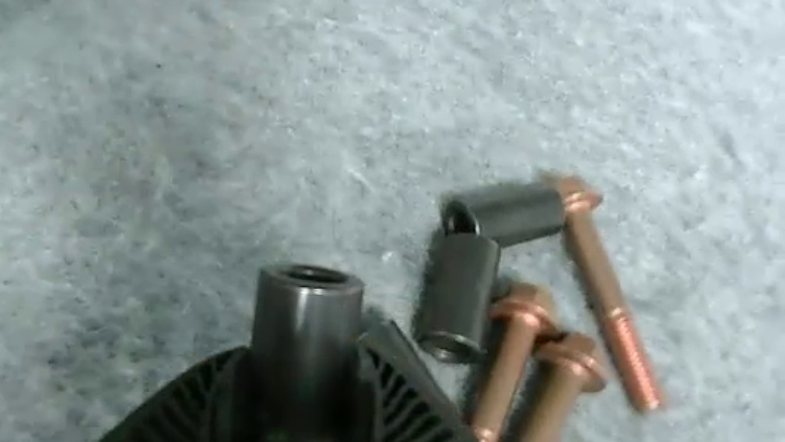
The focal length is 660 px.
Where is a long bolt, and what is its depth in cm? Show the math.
Location: (527, 308)
Endpoints: (474, 412), (541, 288)
Span in the image = √((541 - 474)² + (412 - 288)²) = 141 px
Real span ≈ 4.1 cm
Depth = focal length × real span / span in the image = 660 × 4.1 / 141 = 19.2 cm
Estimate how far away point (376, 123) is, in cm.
22.6
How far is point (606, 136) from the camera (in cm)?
25.2
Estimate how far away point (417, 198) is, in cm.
21.4
